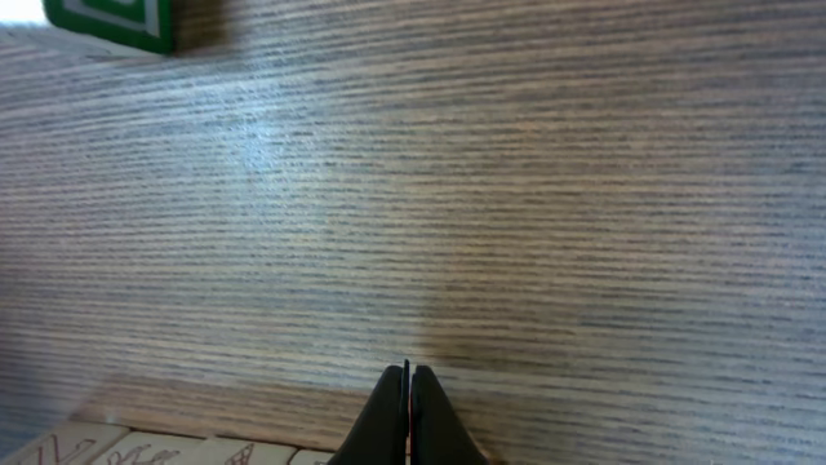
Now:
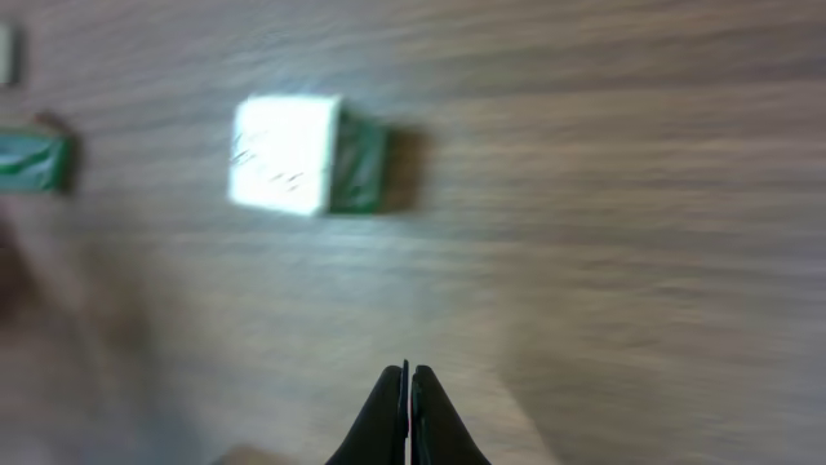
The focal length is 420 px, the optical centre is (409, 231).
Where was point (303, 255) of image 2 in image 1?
[101, 124]
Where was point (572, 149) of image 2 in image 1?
out of view
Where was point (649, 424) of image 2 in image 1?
[508, 259]
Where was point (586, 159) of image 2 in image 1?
out of view
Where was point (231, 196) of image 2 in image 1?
out of view
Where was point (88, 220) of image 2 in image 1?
out of view
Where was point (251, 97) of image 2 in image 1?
out of view
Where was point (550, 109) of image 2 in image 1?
out of view
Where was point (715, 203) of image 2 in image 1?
out of view
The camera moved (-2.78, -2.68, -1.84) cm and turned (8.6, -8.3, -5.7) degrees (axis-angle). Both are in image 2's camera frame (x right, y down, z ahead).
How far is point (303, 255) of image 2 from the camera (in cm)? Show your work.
Match in image 1: (101, 124)
Lens distortion: small
Without the rotation = (101, 124) rotated by (-8.6, 8.3, 5.7) degrees = (201, 172)
Parallax in x = 201 − 303 = -102 px
Pixels from centre = 201 − 409 = -208 px
Depth = (focal length × move right − pixels from centre × move ahead) ÷ parallax = (420 × (-2.78) − (-208) × (-1.84)) ÷ (-102) = (-1167.6 − 382.72) ÷ (-102) = -1550.32 ÷ (-102) = 15.2 cm
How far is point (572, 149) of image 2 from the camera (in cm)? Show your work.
Match in image 1: out of view, so can't triangulate
Depth by eye ≈ 11.3 cm
